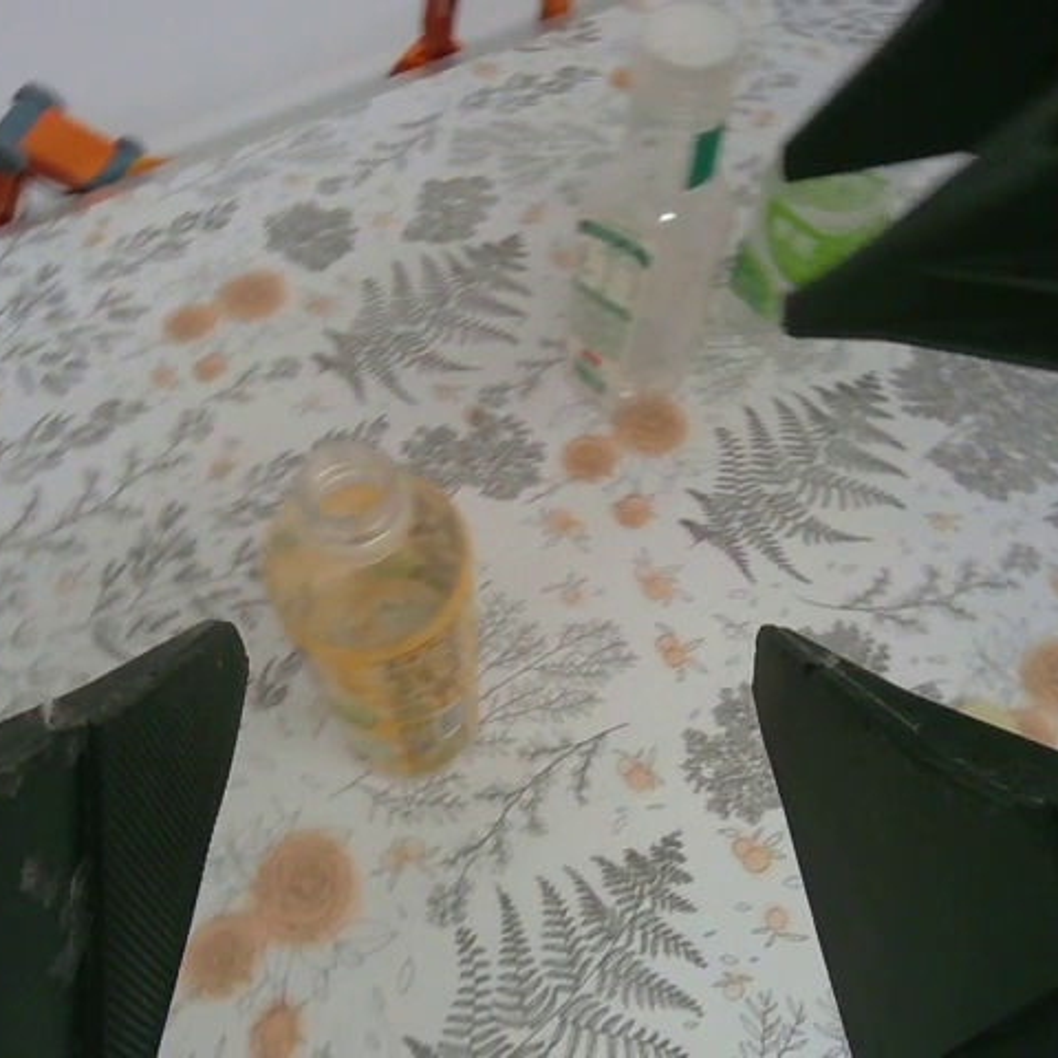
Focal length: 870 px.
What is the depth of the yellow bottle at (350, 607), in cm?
25.4
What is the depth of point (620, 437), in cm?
47.6
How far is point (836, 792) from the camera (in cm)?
11.3
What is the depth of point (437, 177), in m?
0.572
